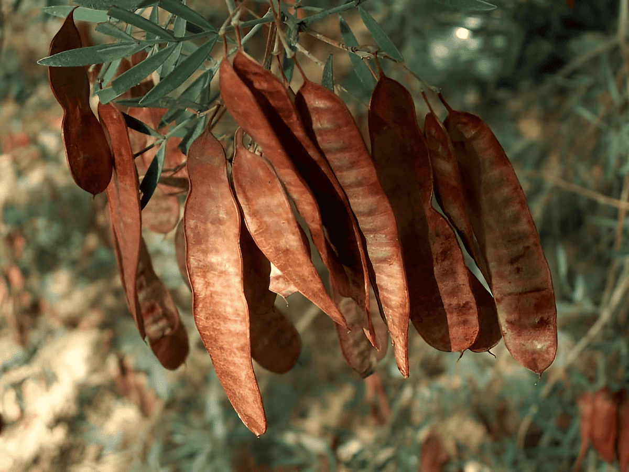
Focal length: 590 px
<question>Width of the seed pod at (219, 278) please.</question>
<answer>1.6 cm</answer>
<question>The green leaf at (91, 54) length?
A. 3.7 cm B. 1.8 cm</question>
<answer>A. 3.7 cm</answer>
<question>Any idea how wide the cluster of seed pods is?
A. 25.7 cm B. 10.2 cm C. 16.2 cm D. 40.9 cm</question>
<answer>C. 16.2 cm</answer>
